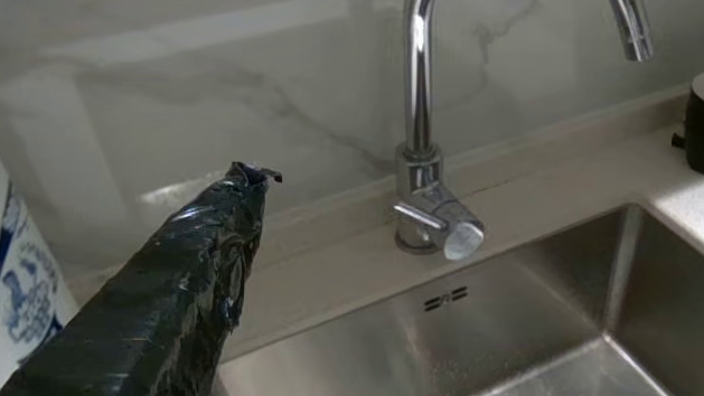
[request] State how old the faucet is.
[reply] Can't tell from the photo.
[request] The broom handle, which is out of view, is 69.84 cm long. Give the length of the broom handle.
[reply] The broom handle is 69.84 cm long.
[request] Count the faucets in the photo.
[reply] There is one faucet.
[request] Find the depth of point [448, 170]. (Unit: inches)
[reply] 30.4
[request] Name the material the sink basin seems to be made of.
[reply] Stainless steel.
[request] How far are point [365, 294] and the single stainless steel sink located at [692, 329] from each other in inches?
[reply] 14.3
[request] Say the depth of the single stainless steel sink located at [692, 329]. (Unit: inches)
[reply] 29.2
